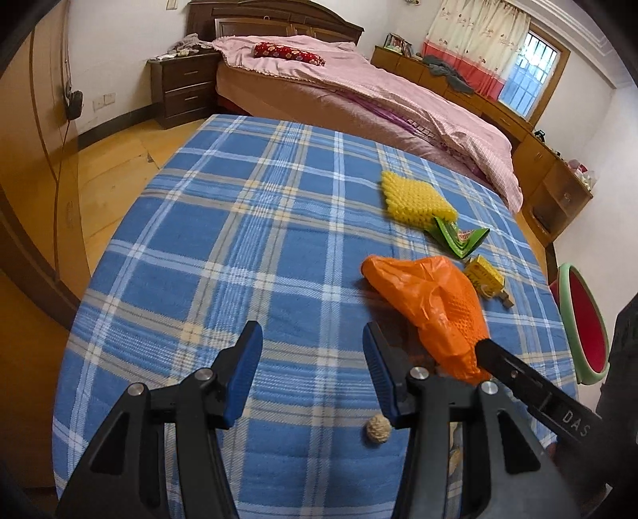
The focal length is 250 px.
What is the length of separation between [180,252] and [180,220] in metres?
0.035

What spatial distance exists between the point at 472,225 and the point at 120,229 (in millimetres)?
401

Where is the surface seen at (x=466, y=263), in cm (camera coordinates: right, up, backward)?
(15.9, 0.1, -22.6)

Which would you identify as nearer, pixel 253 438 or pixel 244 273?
pixel 253 438

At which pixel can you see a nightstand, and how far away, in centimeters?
(184, 88), 110.7 centimeters

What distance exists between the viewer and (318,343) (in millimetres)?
148

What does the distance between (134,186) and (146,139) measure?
531 millimetres

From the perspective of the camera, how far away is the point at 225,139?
0.270m

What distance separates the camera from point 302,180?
9.66 inches

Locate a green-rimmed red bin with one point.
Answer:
(584, 323)

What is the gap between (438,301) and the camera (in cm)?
14.5

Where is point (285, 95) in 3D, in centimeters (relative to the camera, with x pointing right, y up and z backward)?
(-15.1, 82.4, -99.2)

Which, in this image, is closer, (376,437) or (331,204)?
(376,437)

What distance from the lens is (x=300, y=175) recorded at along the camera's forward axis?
0.819 feet

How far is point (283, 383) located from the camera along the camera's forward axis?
130 millimetres

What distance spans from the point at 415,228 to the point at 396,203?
0.034 meters

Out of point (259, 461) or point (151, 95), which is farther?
point (151, 95)

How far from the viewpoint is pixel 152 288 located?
0.464 feet

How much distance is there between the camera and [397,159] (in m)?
0.337
